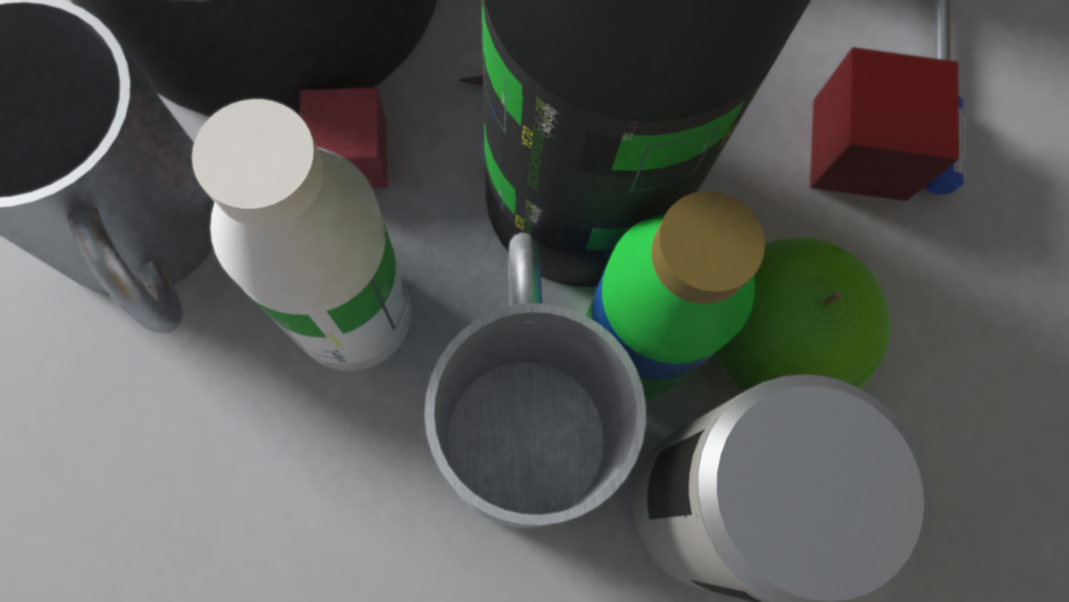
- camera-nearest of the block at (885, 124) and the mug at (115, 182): the mug
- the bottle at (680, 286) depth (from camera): 0.241 m
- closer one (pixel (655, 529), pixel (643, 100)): pixel (643, 100)
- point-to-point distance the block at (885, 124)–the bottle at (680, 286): 0.167 m
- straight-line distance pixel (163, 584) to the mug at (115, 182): 0.158 m
